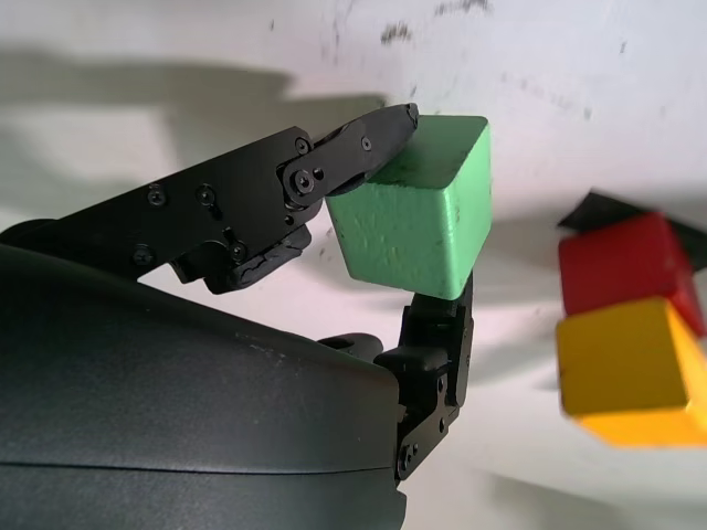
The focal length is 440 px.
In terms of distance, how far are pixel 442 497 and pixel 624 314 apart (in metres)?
0.640

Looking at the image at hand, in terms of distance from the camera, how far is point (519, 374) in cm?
35.8

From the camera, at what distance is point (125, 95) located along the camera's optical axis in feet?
0.653

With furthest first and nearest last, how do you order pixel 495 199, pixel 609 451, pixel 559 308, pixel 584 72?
pixel 609 451, pixel 559 308, pixel 495 199, pixel 584 72

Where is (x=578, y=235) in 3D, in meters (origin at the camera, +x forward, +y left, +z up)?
(0.219, -0.109, 0.015)

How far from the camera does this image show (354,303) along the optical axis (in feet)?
1.029

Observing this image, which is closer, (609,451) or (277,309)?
(277,309)

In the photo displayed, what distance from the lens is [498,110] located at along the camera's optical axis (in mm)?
173

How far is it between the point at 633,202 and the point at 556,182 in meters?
0.037

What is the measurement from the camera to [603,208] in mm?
203

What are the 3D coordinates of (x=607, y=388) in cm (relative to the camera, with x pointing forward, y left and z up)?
(17.0, -9.7, -4.8)

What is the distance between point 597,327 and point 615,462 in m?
0.407

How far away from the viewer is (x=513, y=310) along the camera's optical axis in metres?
0.286

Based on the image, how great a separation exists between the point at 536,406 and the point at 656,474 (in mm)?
227

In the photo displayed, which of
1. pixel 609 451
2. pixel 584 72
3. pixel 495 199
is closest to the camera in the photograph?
pixel 584 72

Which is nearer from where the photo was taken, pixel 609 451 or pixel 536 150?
pixel 536 150

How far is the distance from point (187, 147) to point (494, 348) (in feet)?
0.827

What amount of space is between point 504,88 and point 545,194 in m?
0.061

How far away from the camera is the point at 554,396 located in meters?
0.380

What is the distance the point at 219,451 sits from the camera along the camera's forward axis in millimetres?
61

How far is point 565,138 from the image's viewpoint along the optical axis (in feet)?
0.583

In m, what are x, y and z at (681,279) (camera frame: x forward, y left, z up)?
(0.181, -0.134, -0.006)

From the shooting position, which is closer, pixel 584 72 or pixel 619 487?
pixel 584 72
